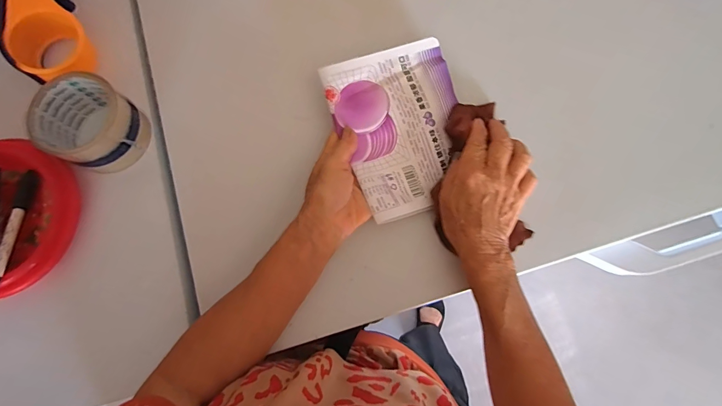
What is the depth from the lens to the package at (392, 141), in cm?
39.5
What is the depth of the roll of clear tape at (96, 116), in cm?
39.9
